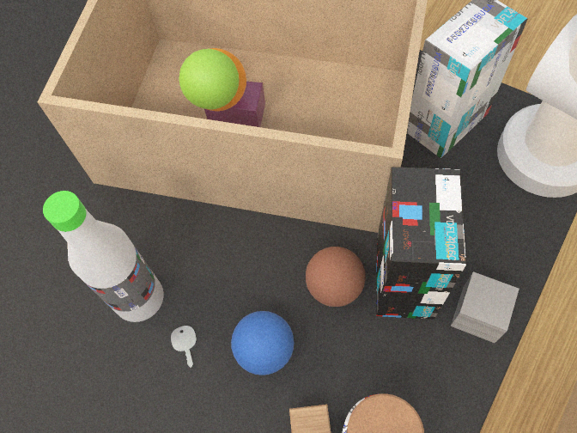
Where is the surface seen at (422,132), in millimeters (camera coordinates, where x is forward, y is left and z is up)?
(749, -170, 106)

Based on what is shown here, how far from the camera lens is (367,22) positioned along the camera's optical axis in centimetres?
75.4

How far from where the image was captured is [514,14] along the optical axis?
2.089 ft

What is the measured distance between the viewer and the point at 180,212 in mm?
742

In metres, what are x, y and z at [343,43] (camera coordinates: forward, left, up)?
(0.796, -0.075, 0.233)

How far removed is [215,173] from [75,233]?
20.6cm

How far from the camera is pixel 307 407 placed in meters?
0.59

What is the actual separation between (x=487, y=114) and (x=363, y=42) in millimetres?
190

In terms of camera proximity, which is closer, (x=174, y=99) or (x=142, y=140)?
(x=142, y=140)

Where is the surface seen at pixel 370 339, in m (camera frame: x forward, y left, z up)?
(0.658, -0.091, -0.137)

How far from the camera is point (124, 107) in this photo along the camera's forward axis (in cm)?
60.7

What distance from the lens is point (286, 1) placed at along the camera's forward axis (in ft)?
2.46

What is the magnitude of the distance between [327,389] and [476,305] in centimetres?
18.2

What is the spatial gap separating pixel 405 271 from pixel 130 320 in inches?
12.82

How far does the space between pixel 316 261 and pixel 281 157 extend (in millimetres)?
120

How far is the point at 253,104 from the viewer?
75.0 centimetres

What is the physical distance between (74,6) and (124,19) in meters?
0.22

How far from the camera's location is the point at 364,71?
2.701 ft

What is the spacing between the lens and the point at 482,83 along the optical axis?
67.2cm
